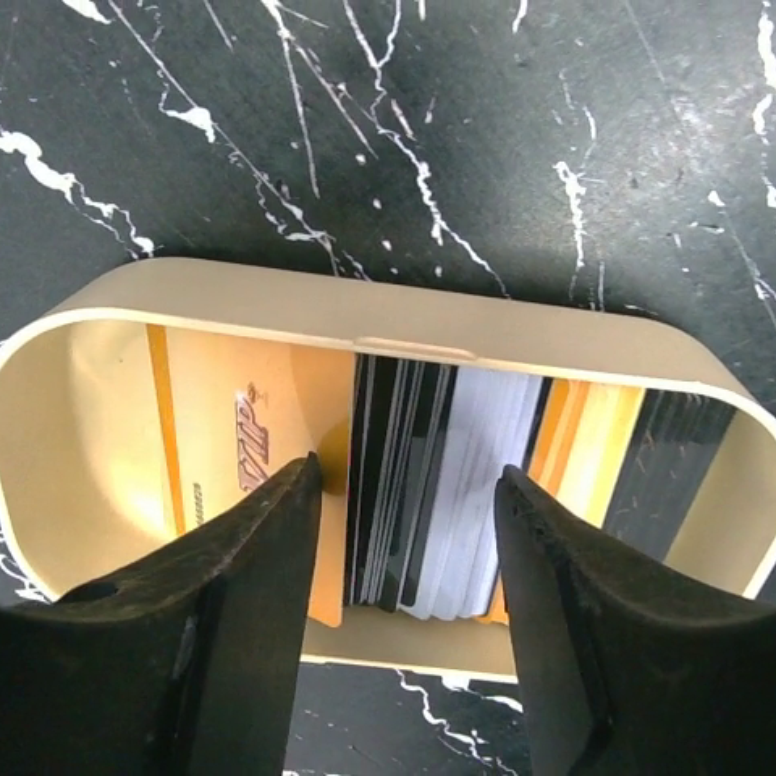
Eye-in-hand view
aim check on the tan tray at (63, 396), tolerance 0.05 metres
No.

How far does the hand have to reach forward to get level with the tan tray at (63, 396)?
0.025 metres.

